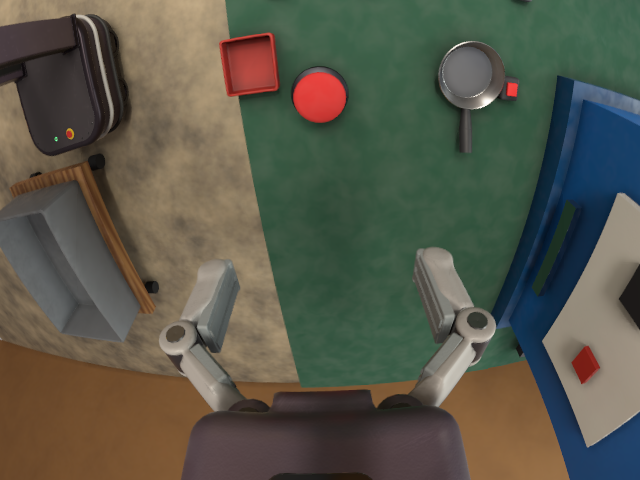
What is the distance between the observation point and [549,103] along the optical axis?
42.9 centimetres

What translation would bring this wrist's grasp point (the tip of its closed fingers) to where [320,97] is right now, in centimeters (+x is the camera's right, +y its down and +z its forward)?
(-0.1, -21.3, 29.1)

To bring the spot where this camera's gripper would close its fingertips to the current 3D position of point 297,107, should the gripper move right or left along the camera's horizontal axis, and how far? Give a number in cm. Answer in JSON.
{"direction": "left", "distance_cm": 3.4}

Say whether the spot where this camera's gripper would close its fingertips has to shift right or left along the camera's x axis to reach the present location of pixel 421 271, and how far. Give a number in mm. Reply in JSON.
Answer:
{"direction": "right", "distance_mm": 35}

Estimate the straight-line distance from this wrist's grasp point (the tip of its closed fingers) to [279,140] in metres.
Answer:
0.421

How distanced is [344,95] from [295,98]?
0.070 meters

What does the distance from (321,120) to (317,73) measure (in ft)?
0.232

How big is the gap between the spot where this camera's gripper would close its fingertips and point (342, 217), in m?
0.471

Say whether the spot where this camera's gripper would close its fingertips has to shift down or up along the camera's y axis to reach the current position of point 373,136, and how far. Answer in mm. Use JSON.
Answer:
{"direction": "up", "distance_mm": 182}

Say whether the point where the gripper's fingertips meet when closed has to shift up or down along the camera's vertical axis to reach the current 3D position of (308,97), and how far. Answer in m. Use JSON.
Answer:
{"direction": "up", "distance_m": 0.214}

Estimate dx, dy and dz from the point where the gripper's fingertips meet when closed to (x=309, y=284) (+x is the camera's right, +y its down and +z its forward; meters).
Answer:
(-0.025, 0.089, 0.570)

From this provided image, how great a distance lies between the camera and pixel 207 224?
1.528 meters

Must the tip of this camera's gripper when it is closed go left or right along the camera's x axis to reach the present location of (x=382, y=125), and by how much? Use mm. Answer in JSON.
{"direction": "right", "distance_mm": 101}

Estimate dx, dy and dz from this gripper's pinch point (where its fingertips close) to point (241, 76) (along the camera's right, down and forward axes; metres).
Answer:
(-0.124, -0.265, 0.308)

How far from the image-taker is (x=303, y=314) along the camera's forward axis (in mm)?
752

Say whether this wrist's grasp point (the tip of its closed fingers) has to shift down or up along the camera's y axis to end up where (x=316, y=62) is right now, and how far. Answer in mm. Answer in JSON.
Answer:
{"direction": "up", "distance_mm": 280}

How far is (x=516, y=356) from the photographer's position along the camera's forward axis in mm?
928

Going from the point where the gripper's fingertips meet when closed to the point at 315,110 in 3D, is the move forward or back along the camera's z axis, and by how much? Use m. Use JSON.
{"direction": "forward", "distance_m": 0.302}

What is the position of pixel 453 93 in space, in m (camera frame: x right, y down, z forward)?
(0.218, -0.239, 0.436)
